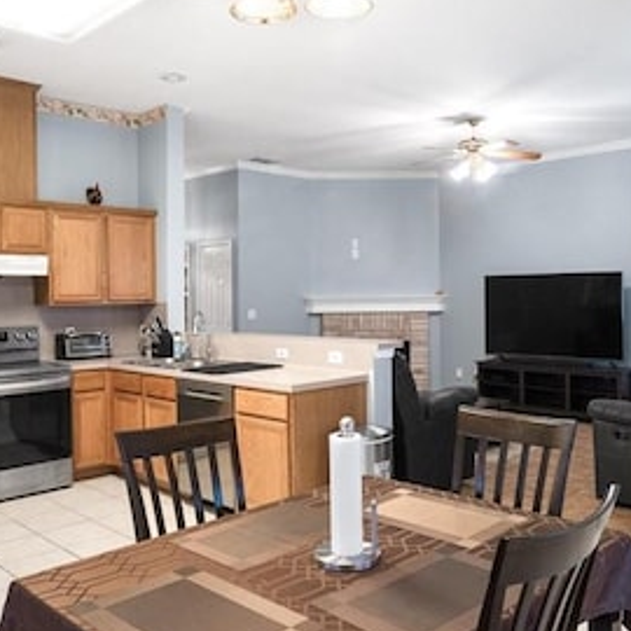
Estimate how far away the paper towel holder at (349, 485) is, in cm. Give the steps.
Endpoints: (351, 418), (333, 570)
True size: about 33.8 cm
Size in the image = sqrt((351 - 333)^2 + (570 - 418)^2) = 153 px
Focal length: about 720 px
Depth = focal length * true size / size in the image = 720 * 33.8 / 153 = 159.1 cm
